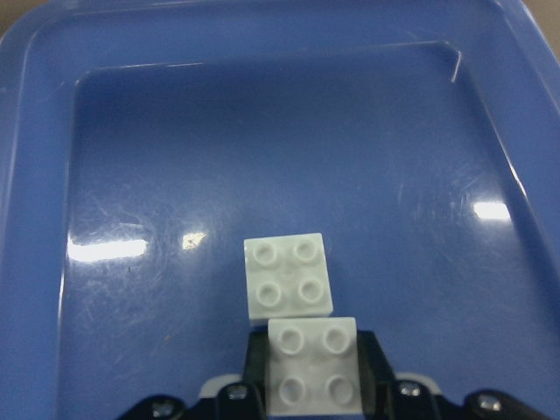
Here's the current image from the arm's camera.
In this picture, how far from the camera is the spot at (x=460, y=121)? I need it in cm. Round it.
22 centimetres.
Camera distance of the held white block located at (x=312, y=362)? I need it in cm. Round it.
14 centimetres.
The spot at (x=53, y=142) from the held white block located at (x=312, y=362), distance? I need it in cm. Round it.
15 centimetres.
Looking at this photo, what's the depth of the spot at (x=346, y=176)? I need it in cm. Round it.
20 centimetres.
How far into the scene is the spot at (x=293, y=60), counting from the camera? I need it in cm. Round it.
23 centimetres.
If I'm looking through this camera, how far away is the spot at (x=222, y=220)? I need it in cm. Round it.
19 centimetres.
